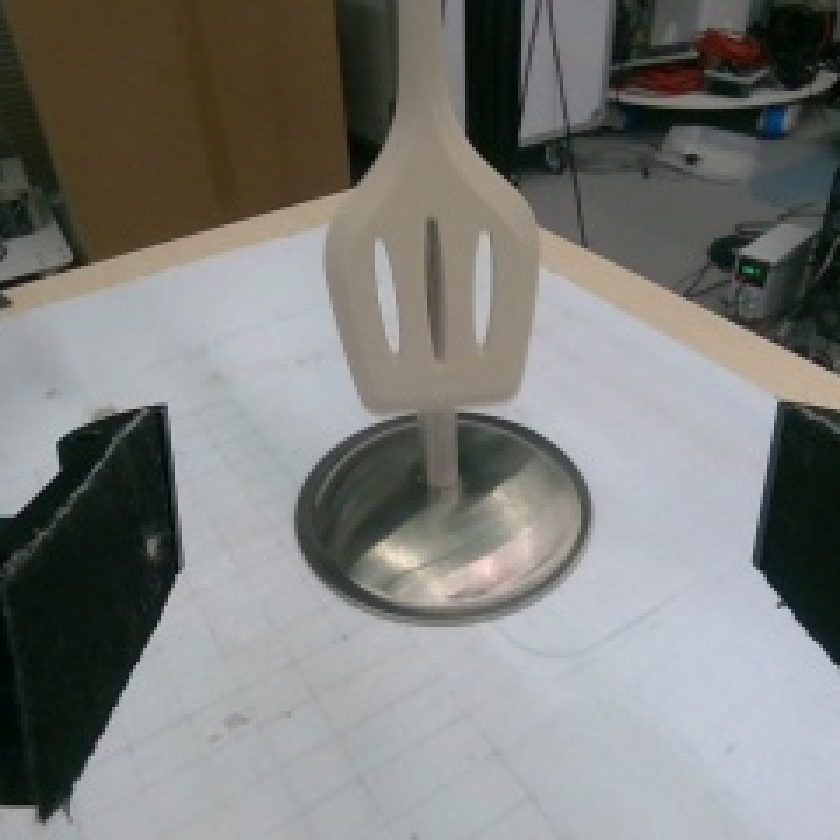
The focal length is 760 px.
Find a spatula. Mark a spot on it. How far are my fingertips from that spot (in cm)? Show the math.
Where the fingertips would meet: at (447, 463), depth: about 11.2 cm
Spatula: at (432, 211), depth: about 28.2 cm
Forward = object depth - fingertip depth = 28.2 - 11.2 = 17.0 cm
Right of the fingertips: about 0.8 cm
Down from the fingertips: about -8.3 cm
Distance = sqrt(forward^2 + right^2 + down^2) = sqrt(17.0^2 + 0.8^2 + (-8.3)^2) = 18.9 cm
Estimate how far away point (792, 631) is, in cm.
31.0
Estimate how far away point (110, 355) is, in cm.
52.8
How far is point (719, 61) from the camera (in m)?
2.526
